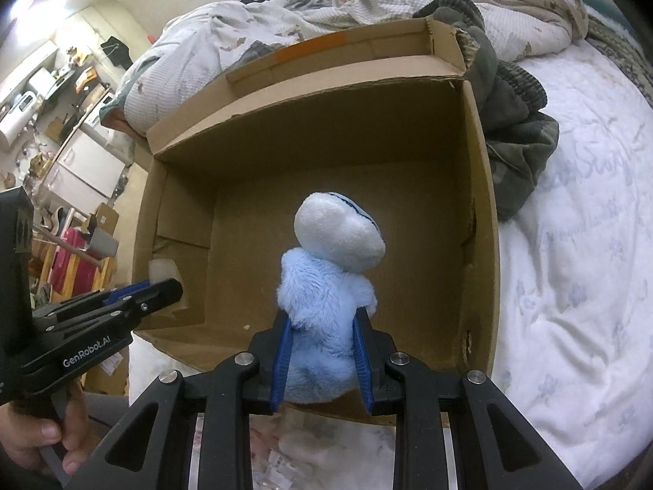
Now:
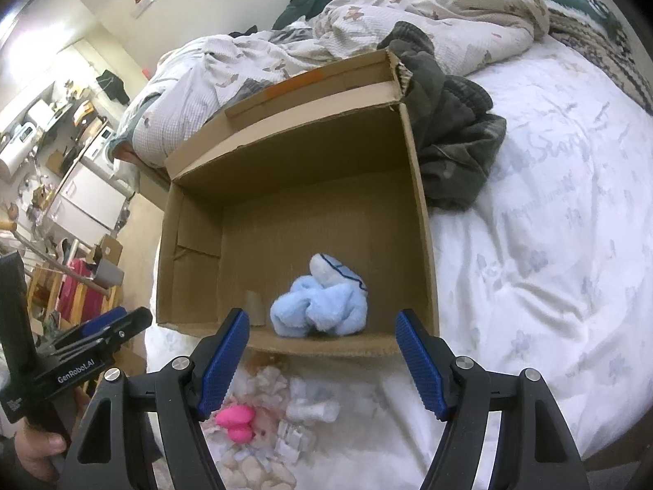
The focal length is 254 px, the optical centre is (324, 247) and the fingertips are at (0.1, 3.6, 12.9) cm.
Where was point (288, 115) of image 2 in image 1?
[301, 82]
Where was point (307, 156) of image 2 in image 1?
[325, 133]
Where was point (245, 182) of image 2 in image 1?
[243, 160]
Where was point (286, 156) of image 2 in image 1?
[297, 131]
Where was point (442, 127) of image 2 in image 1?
[493, 119]
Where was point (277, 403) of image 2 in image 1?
[270, 430]
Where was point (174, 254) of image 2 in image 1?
[153, 246]
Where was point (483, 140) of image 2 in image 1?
[540, 144]
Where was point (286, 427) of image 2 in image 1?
[278, 458]
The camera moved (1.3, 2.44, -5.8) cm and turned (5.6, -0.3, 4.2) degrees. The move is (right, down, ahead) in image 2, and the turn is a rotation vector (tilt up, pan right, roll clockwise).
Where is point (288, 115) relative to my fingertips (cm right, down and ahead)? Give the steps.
Match in image 1: (301, 82)
Lens distortion: too large to triangulate
Depth by eye ≈ 27.8 cm
Right of the camera ≈ -4.3 cm
Down from the camera ≈ -16.1 cm
Offset = (right, down, depth) − fingertips = (-4.3, -16.1, 27.8) − (0.1, 3.6, 12.9) = (-4.4, -19.7, 14.9) cm
If I closed now, would that point be between the fingertips? no
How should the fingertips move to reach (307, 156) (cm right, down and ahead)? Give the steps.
Match in image 1: (325, 133)
Lens distortion: small
Without the rotation = (325, 133) rotated by (-5.6, 0.3, -4.2) degrees = (319, 162)
Shift in x = 319 − 307 = 12 px
Pixels from centre = 319 − 324 = -5 px
Depth = (focal length × move right − pixels from centre × move ahead) / shift = (254 × 1.3 − (-5) × (-5.8)) / 12 = (330.2 − 29) / 12 = 301.2 / 12 = 25.1 cm
Right of the camera ≈ -1.7 cm
Down from the camera ≈ -9.5 cm
Offset = (right, down, depth) − fingertips = (-1.7, -9.5, 25.1) − (0.1, 3.6, 12.9) = (-1.8, -13.1, 12.2) cm
If I closed now, would that point be between the fingertips? no
